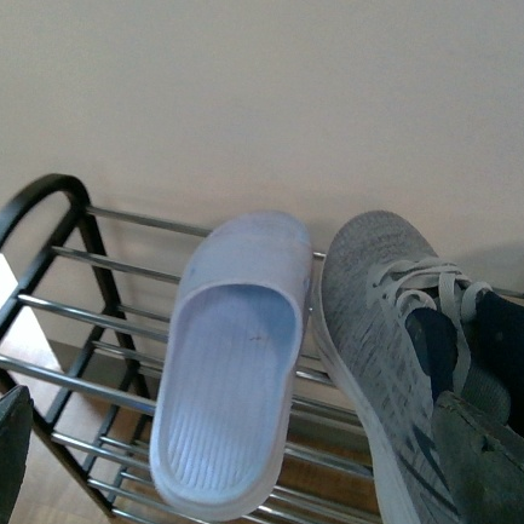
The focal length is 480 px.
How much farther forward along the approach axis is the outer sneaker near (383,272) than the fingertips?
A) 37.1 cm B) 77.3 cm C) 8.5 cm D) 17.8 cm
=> D) 17.8 cm
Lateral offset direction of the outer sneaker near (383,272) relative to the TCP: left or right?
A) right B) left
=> A) right
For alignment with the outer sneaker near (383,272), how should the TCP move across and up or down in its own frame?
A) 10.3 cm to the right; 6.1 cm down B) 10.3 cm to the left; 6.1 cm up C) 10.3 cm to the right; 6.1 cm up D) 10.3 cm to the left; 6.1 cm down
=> A) 10.3 cm to the right; 6.1 cm down
